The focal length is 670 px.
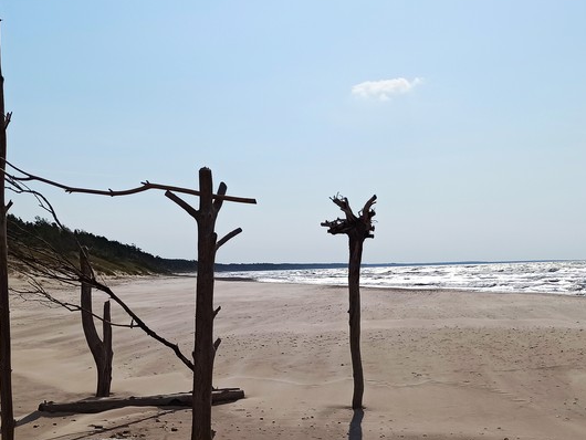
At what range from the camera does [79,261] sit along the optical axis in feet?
30.8

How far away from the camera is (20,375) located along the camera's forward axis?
43.5 feet

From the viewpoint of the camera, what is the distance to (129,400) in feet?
35.5

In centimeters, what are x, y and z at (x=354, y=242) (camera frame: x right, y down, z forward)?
(103, 41, 1152)

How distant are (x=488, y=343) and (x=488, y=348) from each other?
78cm

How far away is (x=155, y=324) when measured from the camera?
70.3 feet

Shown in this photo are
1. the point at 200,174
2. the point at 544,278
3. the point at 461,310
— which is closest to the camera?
the point at 200,174

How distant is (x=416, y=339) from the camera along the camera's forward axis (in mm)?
17319

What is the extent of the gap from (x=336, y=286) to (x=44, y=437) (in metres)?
40.4

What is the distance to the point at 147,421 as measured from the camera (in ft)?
32.2

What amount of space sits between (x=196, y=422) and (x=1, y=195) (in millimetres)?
2640

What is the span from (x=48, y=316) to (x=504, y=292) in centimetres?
2382

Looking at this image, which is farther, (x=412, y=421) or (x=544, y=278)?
(x=544, y=278)

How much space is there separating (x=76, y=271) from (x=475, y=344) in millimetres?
12876

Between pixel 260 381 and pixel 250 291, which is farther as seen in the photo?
pixel 250 291

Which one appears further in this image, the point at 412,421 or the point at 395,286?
the point at 395,286

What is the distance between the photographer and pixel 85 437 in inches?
345

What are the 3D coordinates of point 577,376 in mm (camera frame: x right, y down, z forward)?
(5457, 3041, 13073)

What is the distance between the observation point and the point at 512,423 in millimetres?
9980

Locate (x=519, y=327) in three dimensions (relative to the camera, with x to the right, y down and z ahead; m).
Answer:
(6.39, 3.11, 19.29)

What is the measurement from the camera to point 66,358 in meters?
15.3

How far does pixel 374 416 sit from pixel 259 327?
1063 centimetres

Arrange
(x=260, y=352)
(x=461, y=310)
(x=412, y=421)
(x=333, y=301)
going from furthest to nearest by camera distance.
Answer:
1. (x=333, y=301)
2. (x=461, y=310)
3. (x=260, y=352)
4. (x=412, y=421)
